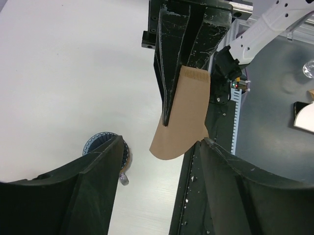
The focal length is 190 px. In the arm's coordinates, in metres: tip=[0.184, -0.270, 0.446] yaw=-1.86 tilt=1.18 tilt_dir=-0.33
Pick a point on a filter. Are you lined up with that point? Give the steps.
Filter: pixel (181, 118)
Spot straight below the gripper: (155, 152)
Error right in the image ≈ 0.022 m
Error up in the image ≈ 0.028 m
Image right, in the arm's axes = (cos(yaw), sin(yaw)) = (cos(-1.86), sin(-1.86)) = (-0.285, -0.958)
Image up, in the arm's axes = (-sin(yaw), cos(yaw)) = (0.958, -0.285)
Move = error right × image right + error up × image up = 0.022 × (-0.285, -0.958) + 0.028 × (0.958, -0.285) = (0.021, -0.029) m
New position = tip + move = (0.184, -0.270) + (0.021, -0.029) = (0.205, -0.299) m
Length of the move = √(0.021² + (-0.029)²) = 0.036 m
Lined up (within 0.02 m)? 0.036 ≥ 0.02, so no
